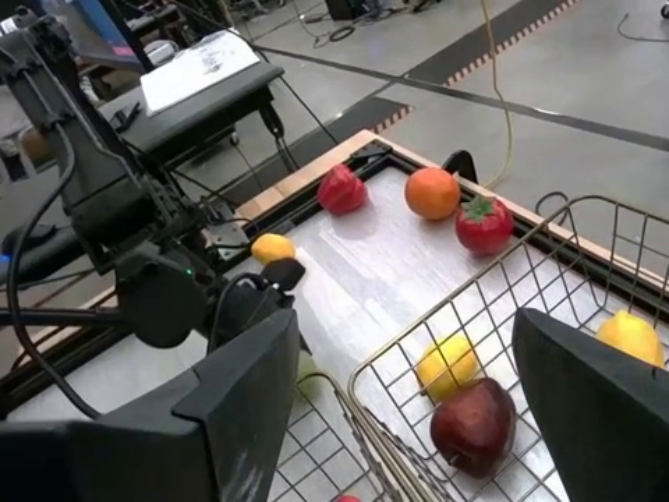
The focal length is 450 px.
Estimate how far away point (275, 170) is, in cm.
279.9
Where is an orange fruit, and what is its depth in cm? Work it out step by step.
Location: (431, 187)
Edges: (404, 193), (459, 193)
Size in pixels = 459 - 404 = 55 px
Actual size ≈ 7.7 cm
Depth = focal length · actual size / size in pixels = 450 · 7.7 / 55 = 63.0 cm
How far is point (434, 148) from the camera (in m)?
2.677
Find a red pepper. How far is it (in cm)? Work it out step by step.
Location: (340, 190)
Edges: (324, 177), (356, 208)
Size in pixels = √((356 - 324)² + (208 - 177)²) = 45 px
Actual size ≈ 7.4 cm
Depth = focal length · actual size / size in pixels = 450 · 7.4 / 45 = 74.0 cm
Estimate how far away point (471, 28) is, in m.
3.854
